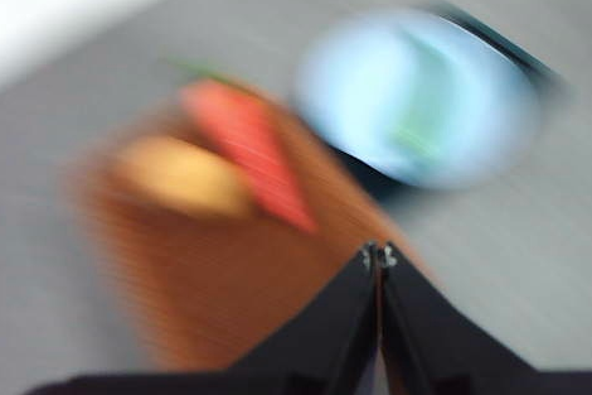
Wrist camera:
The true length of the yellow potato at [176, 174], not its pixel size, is 14 centimetres.
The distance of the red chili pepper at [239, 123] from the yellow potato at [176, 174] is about 7 centimetres.
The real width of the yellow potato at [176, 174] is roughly 6 centimetres.
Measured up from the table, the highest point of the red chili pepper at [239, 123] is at 8 centimetres.
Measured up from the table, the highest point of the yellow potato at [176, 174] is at 7 centimetres.
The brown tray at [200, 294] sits 49 centimetres from the camera.
